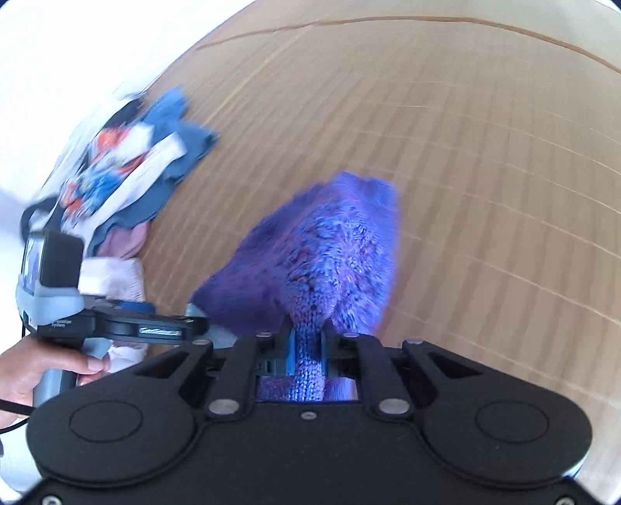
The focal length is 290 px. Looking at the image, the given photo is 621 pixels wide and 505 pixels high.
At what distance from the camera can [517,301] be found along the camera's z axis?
181mm

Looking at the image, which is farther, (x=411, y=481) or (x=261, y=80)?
(x=261, y=80)

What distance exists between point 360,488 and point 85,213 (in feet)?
1.785

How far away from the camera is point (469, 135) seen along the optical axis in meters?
0.252

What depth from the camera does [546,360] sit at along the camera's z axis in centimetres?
15.3

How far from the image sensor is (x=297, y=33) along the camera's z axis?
1.660 ft

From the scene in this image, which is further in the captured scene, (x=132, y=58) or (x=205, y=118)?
(x=132, y=58)

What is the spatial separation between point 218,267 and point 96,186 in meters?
0.309

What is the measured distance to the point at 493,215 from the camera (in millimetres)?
214

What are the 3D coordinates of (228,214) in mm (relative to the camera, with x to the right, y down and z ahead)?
(-96, -51, 342)

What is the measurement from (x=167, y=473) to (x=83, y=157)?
2.984ft

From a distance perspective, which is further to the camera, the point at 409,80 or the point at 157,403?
the point at 409,80

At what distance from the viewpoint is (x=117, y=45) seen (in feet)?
2.074

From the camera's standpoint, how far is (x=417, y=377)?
0.075 m

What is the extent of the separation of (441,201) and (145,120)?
55.0 centimetres

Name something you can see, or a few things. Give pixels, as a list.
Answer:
- purple knitted sweater (330,249)

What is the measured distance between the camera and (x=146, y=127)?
439 millimetres

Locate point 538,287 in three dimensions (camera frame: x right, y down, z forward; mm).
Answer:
(183, 24, 176)
